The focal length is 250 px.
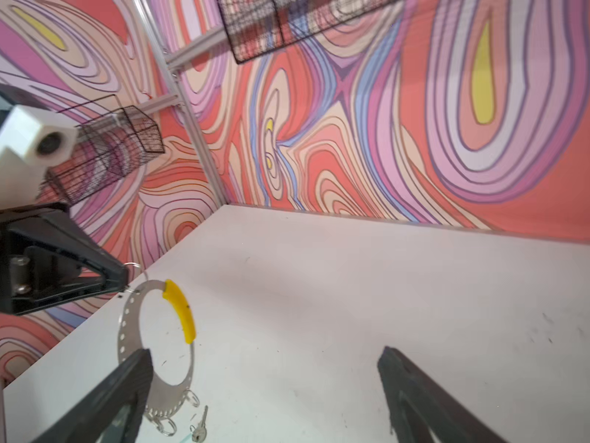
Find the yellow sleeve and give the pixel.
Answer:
[180,314]

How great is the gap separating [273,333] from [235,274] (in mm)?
194

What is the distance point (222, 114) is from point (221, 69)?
0.118 m

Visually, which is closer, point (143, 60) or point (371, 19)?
point (371, 19)

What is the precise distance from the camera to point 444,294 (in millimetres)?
416

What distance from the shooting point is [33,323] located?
516mm

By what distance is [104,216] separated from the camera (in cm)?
62.5

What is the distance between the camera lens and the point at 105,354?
0.464m

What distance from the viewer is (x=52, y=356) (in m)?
0.492

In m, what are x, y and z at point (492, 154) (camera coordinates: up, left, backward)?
(0.106, -0.328, -0.468)

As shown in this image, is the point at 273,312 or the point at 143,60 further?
the point at 143,60

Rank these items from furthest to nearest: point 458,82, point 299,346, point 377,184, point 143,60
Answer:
point 143,60 → point 377,184 → point 458,82 → point 299,346

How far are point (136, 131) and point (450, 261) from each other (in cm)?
77.4

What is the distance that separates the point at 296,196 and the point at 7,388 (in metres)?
0.792

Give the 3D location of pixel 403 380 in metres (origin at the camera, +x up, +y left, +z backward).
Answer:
(-0.047, -0.034, -0.084)

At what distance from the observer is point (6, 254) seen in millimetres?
143

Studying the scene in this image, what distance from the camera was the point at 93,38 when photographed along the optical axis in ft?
1.864

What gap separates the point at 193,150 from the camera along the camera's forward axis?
83.0 centimetres
